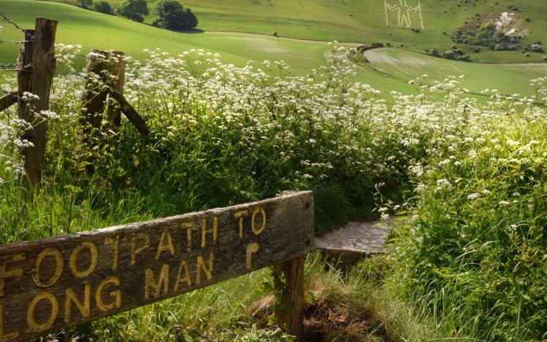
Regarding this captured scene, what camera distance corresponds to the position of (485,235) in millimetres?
5046

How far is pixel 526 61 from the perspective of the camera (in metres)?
45.1

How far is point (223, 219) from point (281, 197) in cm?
53

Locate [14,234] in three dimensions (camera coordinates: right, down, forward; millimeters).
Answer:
(-1638, 400, 3792)

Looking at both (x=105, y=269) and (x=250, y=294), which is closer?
(x=105, y=269)

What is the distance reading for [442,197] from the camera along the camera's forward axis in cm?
574

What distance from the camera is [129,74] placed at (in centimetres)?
814

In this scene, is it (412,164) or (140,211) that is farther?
(412,164)

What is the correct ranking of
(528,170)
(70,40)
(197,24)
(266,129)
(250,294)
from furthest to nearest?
(197,24), (70,40), (266,129), (528,170), (250,294)

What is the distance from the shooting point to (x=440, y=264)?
518cm

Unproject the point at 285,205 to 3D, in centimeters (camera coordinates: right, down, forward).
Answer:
(8, 22, 362)

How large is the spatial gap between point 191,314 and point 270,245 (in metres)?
0.80

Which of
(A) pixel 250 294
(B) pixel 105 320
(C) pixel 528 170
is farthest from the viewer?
(C) pixel 528 170

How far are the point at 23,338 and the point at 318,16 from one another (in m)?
72.5

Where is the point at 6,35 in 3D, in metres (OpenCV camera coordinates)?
(-8.93, -4.57, 20.04)

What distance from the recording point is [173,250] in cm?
294

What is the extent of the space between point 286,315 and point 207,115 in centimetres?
404

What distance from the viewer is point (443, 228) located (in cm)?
535

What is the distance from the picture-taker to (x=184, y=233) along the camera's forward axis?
2.99 metres

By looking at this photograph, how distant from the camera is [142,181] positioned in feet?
21.1

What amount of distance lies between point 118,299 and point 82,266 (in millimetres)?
264

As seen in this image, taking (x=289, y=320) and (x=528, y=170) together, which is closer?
(x=289, y=320)

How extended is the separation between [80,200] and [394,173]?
526 cm
